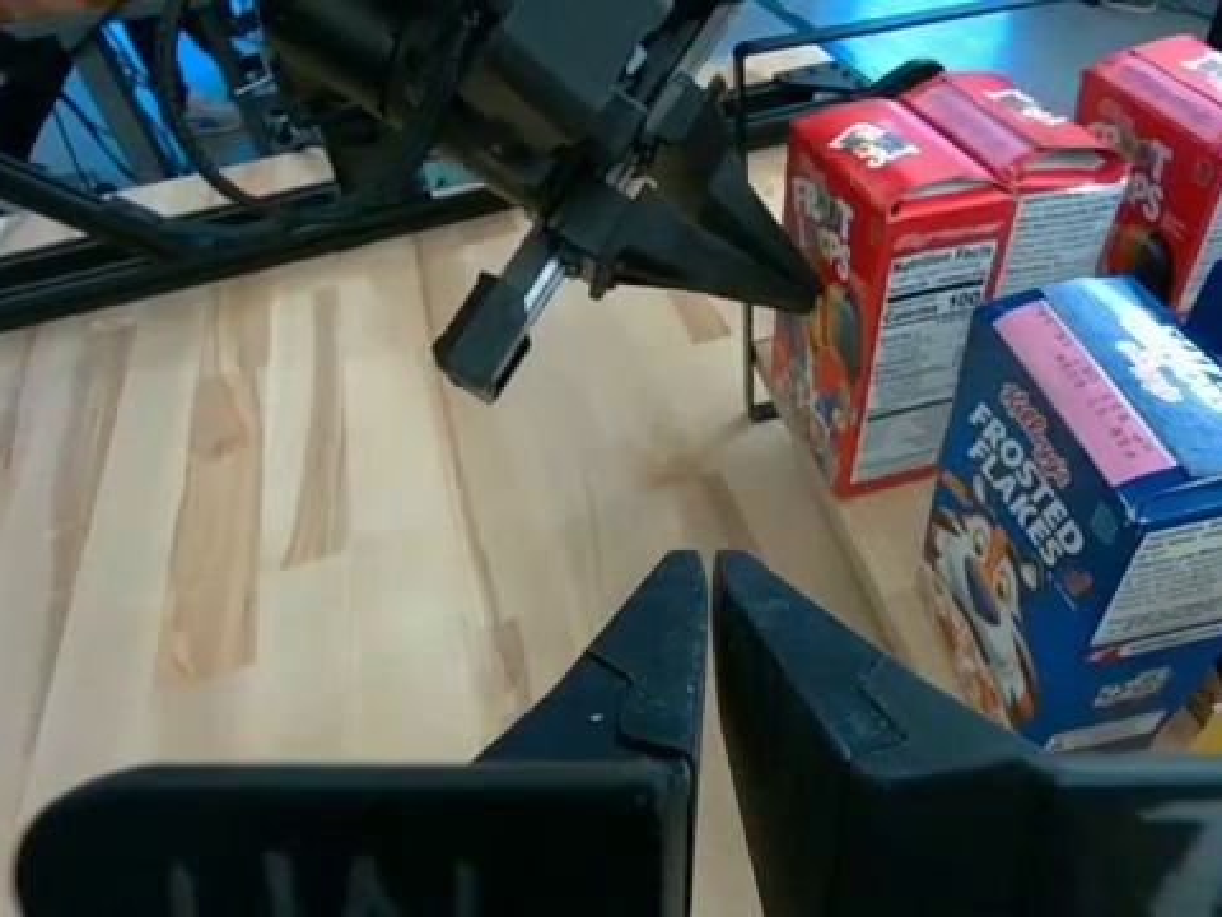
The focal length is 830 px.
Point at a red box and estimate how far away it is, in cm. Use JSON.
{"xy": [897, 215], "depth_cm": 23.8}
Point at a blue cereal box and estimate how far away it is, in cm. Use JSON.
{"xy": [1131, 487], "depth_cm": 15.8}
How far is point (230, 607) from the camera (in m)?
0.367
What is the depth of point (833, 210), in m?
0.265
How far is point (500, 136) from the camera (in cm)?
24.4
